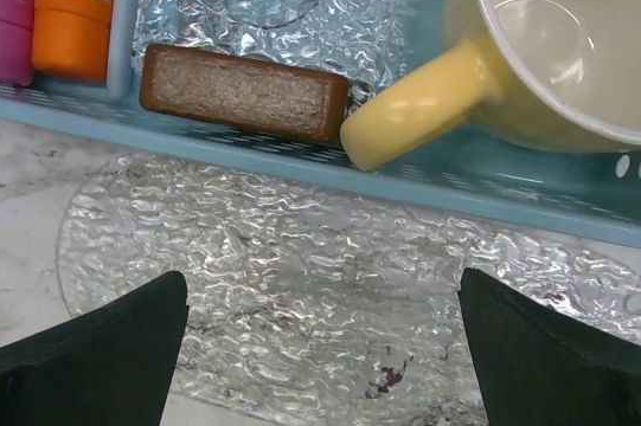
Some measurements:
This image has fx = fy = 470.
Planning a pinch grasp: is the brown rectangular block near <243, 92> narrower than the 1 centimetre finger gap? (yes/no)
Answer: No
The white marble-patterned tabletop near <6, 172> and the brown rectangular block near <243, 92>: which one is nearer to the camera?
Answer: The brown rectangular block
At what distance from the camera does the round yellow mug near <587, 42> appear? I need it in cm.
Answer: 18.6 centimetres
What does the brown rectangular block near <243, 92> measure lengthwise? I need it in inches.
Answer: 2.4 inches
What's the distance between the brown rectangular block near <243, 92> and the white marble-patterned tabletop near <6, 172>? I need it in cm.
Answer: 16.7 centimetres
